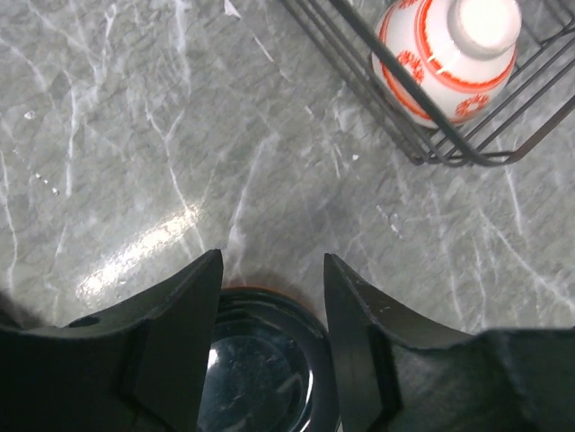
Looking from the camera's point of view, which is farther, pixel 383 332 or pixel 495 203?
pixel 495 203

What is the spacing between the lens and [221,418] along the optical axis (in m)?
0.250

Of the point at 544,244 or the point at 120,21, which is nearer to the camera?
the point at 120,21

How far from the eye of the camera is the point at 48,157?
0.265m

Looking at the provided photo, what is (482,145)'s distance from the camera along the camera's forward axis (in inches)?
12.31

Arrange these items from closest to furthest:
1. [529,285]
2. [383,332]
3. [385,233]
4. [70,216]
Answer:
[383,332] → [70,216] → [385,233] → [529,285]

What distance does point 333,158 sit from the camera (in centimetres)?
29.9

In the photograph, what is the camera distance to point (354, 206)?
0.987ft

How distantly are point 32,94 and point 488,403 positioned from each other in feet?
1.091

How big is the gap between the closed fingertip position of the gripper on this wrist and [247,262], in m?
0.140

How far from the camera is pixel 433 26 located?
23.6 centimetres

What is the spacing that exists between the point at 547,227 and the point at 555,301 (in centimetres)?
7.0

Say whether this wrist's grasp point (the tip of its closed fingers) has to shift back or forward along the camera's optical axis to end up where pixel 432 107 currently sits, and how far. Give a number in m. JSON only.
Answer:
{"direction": "forward", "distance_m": 0.038}

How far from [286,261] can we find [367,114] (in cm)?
14.4

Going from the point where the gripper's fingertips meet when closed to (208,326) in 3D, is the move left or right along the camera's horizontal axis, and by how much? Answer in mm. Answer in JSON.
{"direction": "left", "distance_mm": 21}

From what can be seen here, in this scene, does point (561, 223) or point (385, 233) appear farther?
point (561, 223)

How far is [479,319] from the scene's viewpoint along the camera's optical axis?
0.316m

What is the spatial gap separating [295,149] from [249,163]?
40 mm

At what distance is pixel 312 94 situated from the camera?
29.8 cm

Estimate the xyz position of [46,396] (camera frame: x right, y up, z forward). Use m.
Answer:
(-0.032, -0.024, 0.047)

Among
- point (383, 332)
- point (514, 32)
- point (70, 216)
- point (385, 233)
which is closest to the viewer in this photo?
point (383, 332)

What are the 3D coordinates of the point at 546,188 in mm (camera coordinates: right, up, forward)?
(247, 28, 330)

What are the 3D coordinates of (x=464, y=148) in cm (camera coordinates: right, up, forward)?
(9.8, 3.8, 19.3)

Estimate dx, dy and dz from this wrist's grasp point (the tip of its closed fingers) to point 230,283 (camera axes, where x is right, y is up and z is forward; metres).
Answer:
(-0.039, -0.034, 0.134)

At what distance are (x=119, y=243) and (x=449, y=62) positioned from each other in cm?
27.3

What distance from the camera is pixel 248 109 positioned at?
28.9 centimetres

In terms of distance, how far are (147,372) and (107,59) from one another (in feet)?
0.913
